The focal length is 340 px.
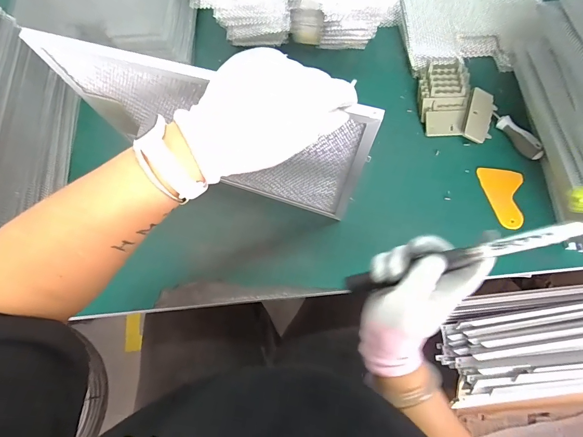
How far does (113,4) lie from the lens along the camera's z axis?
1.922ft

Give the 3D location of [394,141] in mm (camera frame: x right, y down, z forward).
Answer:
(184, -137, 612)

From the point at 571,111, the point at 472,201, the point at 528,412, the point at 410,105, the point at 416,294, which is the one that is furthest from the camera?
the point at 528,412

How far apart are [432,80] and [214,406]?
1.896 ft

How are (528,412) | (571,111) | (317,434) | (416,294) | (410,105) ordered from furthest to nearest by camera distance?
(528,412), (410,105), (571,111), (416,294), (317,434)

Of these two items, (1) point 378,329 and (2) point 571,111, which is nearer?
(1) point 378,329

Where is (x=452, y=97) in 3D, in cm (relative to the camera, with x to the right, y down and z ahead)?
(27.1, -20.5, 58.0)

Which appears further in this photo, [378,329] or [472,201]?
[472,201]

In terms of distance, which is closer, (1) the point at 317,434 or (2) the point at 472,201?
(1) the point at 317,434

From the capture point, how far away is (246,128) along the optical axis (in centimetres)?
29.7

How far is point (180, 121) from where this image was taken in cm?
28.2

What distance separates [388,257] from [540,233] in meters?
0.132

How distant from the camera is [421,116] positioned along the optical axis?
0.588 meters

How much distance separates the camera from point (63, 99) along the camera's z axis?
561 millimetres

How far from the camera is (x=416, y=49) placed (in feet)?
1.995

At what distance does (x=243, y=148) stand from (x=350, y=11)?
323 millimetres

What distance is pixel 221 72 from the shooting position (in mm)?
284

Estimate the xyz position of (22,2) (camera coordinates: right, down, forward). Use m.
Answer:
(-0.462, -0.370, 0.589)

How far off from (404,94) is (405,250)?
38.1 centimetres

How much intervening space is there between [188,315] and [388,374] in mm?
391

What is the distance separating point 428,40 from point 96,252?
24.76 inches

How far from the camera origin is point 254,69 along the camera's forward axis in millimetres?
285

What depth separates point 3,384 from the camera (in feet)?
0.701
